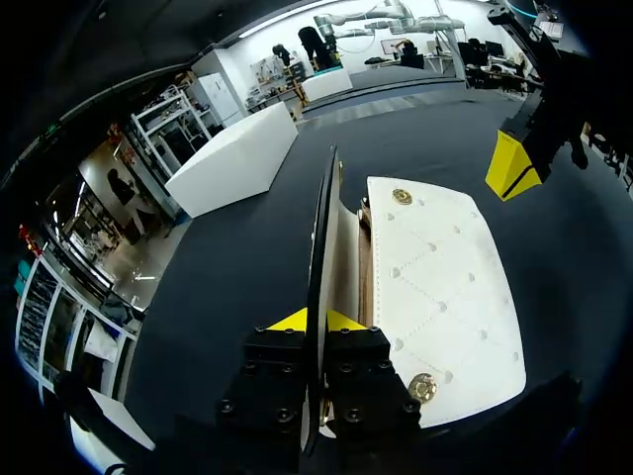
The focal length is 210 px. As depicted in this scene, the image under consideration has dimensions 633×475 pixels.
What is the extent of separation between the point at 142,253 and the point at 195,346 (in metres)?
4.202

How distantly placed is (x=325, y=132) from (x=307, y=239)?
1.576 feet

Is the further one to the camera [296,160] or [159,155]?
[159,155]

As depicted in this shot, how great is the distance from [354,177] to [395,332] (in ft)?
1.087

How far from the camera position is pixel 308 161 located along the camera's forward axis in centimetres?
51.8

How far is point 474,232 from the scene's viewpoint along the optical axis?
14.3 centimetres

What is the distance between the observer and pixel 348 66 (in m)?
4.060

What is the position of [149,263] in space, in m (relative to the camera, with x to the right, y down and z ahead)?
(-2.678, 0.446, 2.568)

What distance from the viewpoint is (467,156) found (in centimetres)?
31.2

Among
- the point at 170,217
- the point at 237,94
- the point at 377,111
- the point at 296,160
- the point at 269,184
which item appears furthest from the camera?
the point at 237,94

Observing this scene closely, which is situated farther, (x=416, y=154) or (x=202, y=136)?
(x=202, y=136)

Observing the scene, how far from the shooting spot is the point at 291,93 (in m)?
4.788

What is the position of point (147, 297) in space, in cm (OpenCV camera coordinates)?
(-217.9, 79.4, 197.4)

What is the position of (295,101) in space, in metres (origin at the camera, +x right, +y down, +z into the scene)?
(-0.580, -3.721, 4.922)

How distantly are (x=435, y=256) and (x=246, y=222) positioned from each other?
1.251 feet

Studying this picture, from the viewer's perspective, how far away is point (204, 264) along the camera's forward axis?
0.391 metres

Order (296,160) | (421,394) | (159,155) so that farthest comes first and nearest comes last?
(159,155) > (296,160) > (421,394)

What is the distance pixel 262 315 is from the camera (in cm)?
25.8

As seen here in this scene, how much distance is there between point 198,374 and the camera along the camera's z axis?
218 mm

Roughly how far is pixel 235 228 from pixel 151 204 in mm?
3632

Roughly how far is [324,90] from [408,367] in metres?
1.563

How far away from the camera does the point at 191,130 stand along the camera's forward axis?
122.81 inches

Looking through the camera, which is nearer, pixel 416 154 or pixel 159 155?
pixel 416 154
